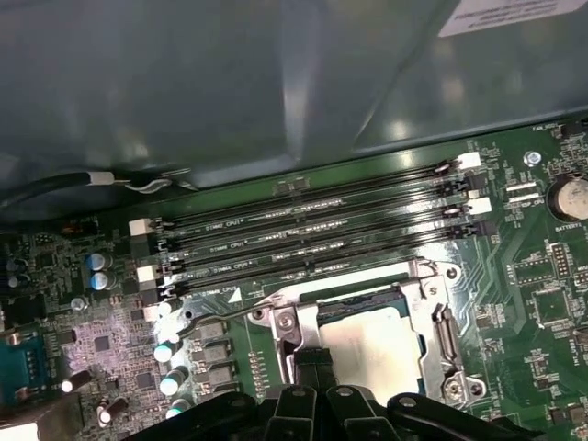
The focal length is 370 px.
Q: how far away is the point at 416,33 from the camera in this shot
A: 72 millimetres
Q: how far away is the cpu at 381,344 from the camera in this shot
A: 165 millimetres
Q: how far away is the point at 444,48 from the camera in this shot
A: 81 millimetres
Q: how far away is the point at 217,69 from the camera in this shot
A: 75 millimetres
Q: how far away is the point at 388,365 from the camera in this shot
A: 165 millimetres
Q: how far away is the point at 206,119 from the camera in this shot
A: 102 millimetres
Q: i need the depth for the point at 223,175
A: 171 millimetres
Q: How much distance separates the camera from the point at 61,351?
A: 170 millimetres
